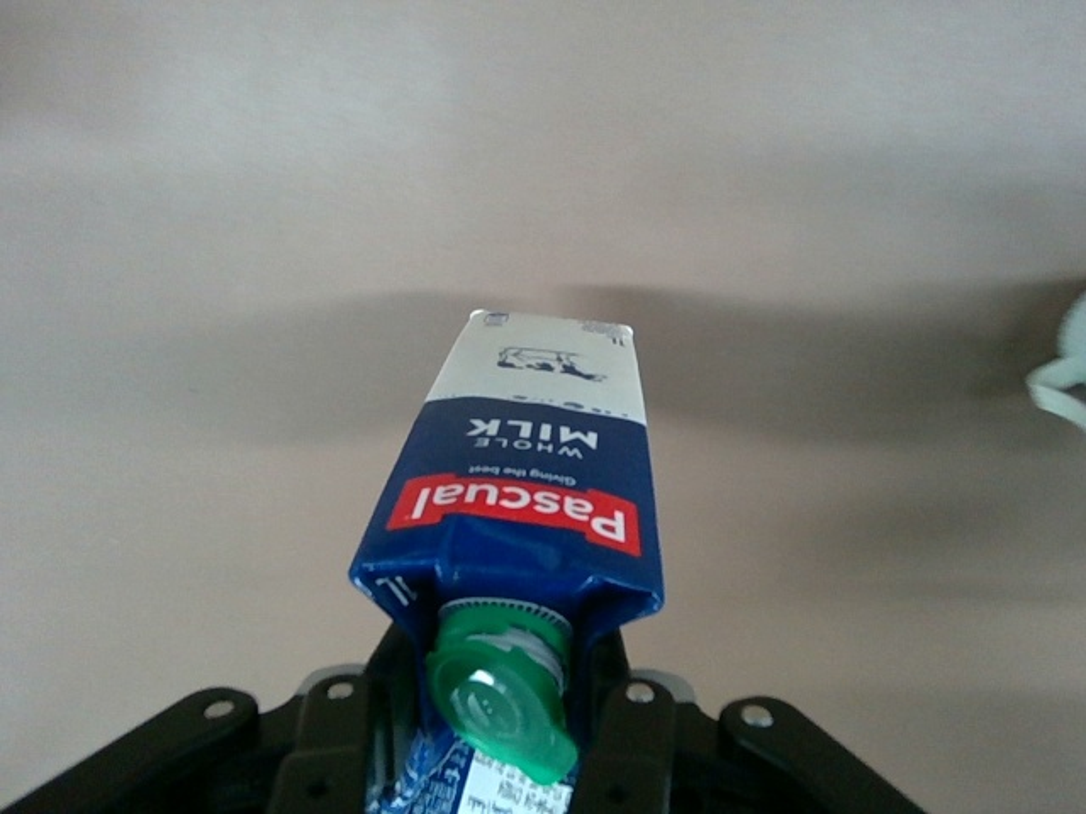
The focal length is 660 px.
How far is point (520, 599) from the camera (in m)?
0.139
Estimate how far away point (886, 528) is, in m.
0.461
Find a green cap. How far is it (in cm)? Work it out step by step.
Position in the image: (498, 692)
Edges: (495, 599), (504, 762)
Size in the image = sqrt((504 - 495)**2 + (762 - 599)**2) = 163 px
True size ~ 3.3 cm
Depth = focal length * true size / size in the image = 660 * 3.3 / 163 = 13.4 cm
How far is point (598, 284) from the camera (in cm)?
40.5
